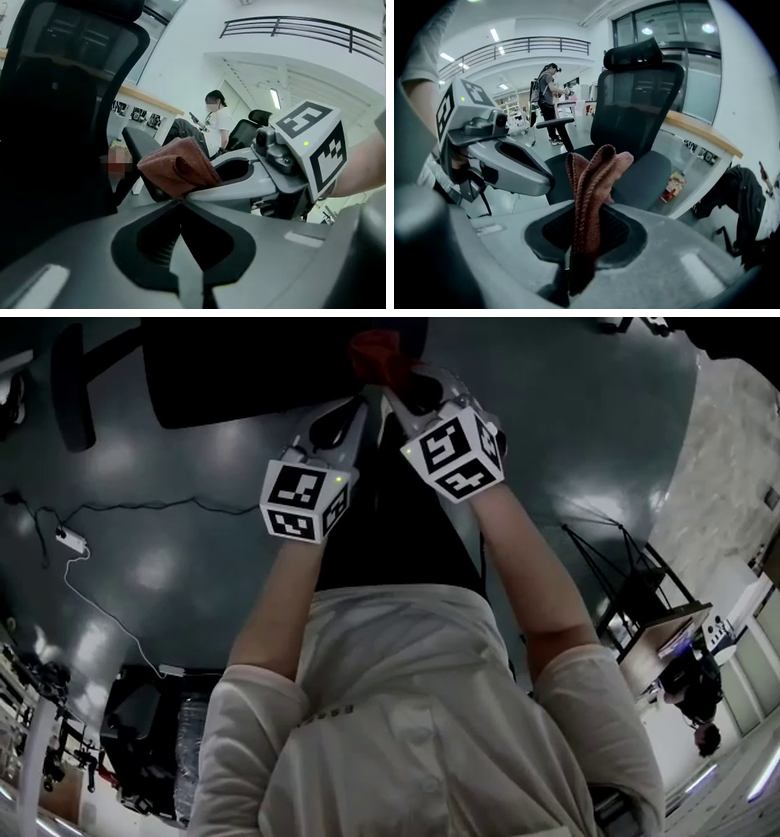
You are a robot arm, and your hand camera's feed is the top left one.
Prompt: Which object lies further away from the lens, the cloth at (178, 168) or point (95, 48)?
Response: point (95, 48)

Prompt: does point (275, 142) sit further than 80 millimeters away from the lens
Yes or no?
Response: yes

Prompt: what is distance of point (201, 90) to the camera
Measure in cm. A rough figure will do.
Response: 321 centimeters

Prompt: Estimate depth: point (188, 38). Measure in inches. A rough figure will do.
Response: 83 inches

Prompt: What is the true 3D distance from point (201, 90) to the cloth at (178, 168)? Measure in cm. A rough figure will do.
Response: 362 centimeters

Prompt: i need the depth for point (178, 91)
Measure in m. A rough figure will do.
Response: 2.84 meters

